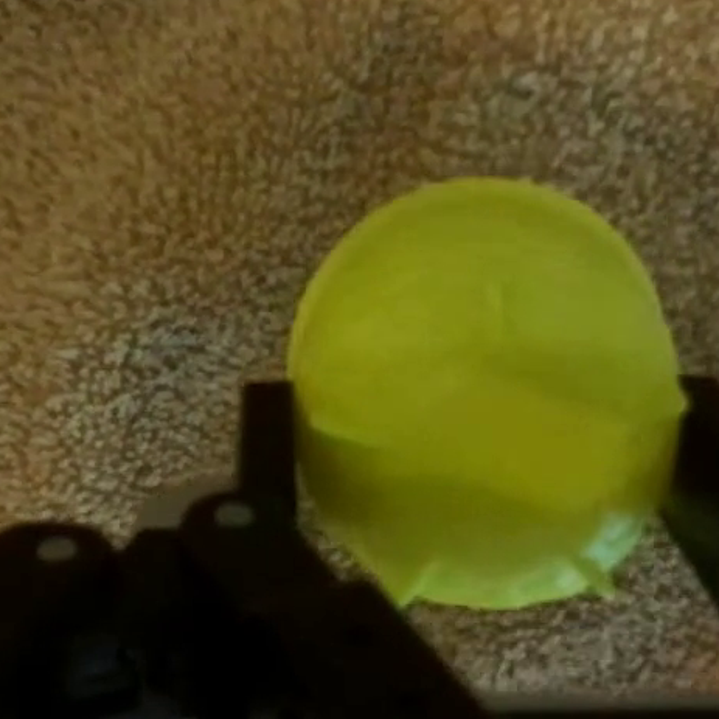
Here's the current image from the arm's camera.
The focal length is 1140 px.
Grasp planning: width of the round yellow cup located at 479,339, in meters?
Looks like 0.049 m.
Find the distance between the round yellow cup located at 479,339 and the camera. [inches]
Around 5.6 in.
